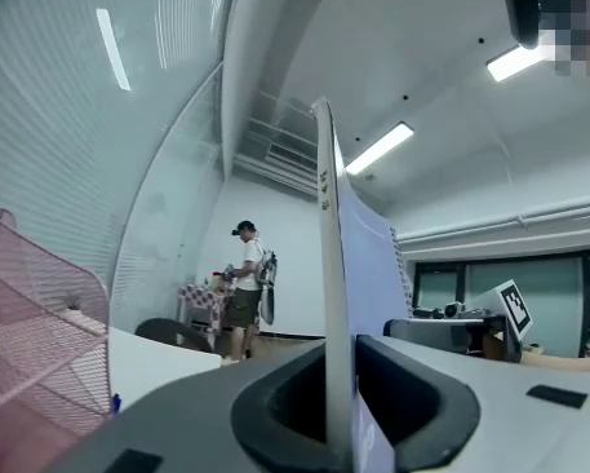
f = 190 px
Q: Please tell me whether point <190, 124> or the person at <244, 287> is farther from the camera.
A) point <190, 124> B) the person at <244, 287>
A: B)
Q: Tell me the distance from the viewpoint to point <254, 92>.
A) 3.6 ft B) 7.8 ft
A: B)
Q: Tell me the distance from the viewpoint to point <484, 150>.
A) 8.2 ft B) 5.8 ft
A: B)
Q: Which is more close to camera, point <426, 225> or point <492, 189>?
A) point <492, 189> B) point <426, 225>
A: A)
Q: How far away does point <240, 246> sit from the point where this was shot?
A) 10.3 ft B) 5.1 ft
A: A)
